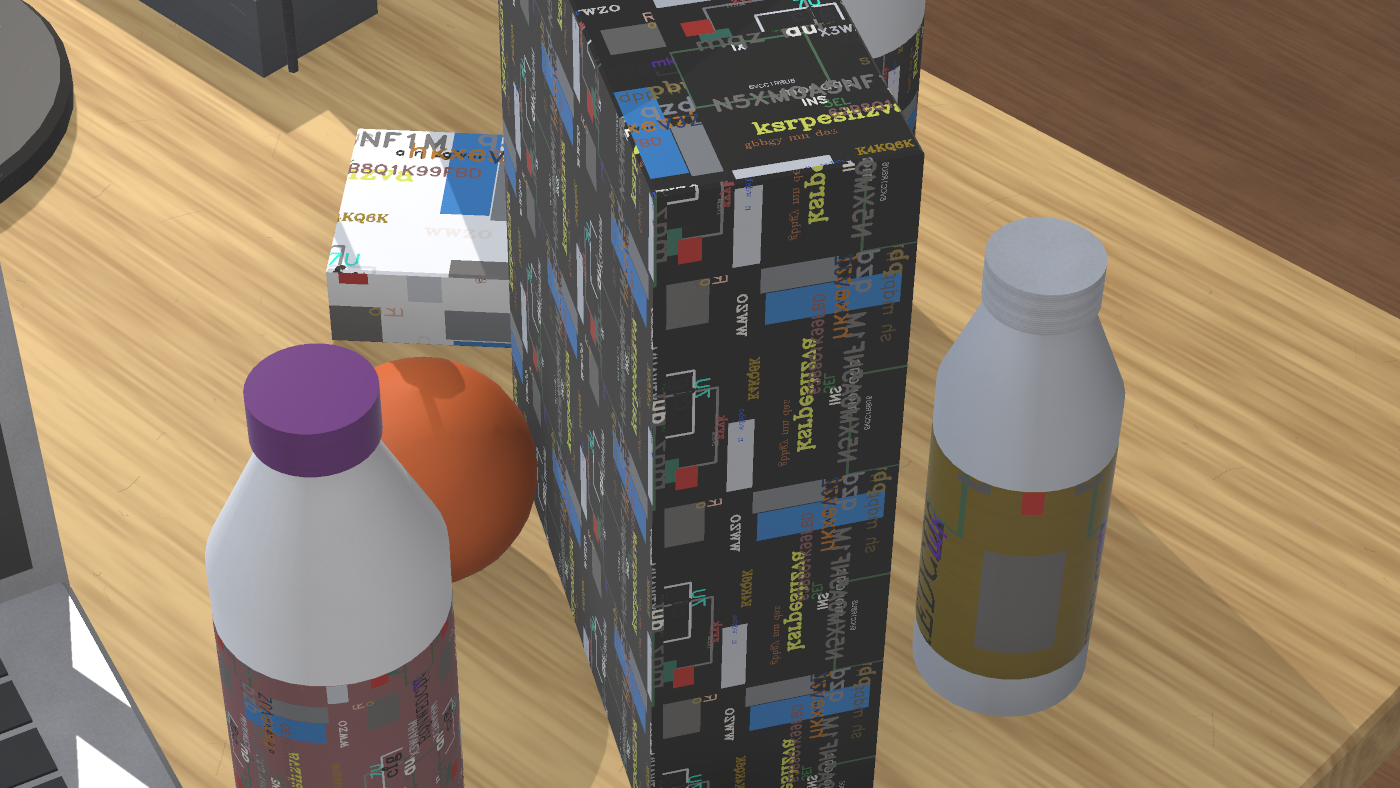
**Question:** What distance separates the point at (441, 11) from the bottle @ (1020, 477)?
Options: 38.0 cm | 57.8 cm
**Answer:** 38.0 cm

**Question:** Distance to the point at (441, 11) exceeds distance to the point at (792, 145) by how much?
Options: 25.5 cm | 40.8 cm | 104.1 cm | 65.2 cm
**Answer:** 40.8 cm

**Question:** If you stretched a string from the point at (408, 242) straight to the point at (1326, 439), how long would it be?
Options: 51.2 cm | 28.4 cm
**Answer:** 28.4 cm

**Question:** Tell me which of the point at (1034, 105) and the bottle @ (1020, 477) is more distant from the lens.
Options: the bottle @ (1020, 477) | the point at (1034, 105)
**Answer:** the point at (1034, 105)

